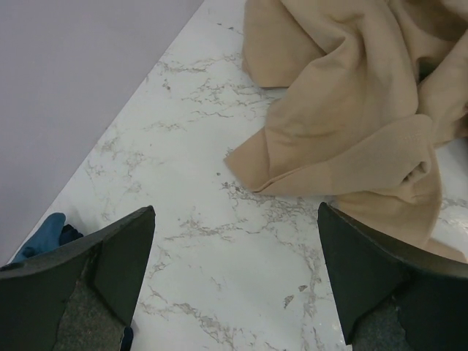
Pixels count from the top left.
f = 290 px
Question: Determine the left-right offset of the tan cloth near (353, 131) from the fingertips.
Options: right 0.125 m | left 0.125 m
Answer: right 0.125 m

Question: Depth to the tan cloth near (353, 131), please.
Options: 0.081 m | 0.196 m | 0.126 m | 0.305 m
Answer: 0.305 m

